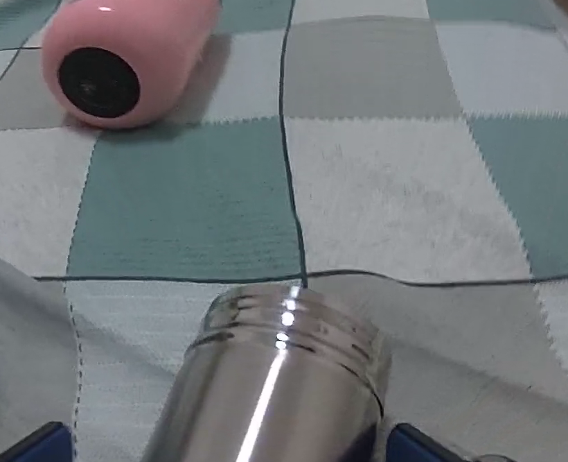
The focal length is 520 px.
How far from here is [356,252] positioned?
0.21m

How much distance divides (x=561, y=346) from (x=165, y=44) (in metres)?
0.22

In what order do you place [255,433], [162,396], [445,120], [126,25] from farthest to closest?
1. [445,120]
2. [126,25]
3. [162,396]
4. [255,433]

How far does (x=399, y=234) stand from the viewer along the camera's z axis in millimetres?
216

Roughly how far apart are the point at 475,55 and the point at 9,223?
0.29 metres

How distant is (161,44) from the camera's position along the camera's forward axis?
0.24 metres

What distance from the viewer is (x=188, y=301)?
0.20 metres

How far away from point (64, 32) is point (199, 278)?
0.475 ft

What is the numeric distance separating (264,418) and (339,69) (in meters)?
0.23

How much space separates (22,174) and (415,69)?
0.23 meters

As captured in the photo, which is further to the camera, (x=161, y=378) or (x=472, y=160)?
(x=472, y=160)

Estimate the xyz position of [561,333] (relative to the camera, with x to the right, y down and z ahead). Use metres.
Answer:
(0.112, 0.037, 0.183)

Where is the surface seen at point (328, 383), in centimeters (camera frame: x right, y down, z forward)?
(1.2, 3.9, 12.8)

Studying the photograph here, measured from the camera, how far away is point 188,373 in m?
0.13

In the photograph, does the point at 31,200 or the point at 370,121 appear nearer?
the point at 31,200

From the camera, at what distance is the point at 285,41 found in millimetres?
321

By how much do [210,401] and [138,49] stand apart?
0.586ft

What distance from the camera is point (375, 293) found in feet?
0.65

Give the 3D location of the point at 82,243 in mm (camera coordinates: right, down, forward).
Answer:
(-89, 4, 218)

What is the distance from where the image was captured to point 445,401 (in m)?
0.17

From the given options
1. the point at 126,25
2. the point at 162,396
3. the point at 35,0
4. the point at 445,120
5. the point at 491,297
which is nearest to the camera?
the point at 162,396

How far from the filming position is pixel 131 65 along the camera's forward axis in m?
0.23

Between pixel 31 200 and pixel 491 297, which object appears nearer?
pixel 491 297
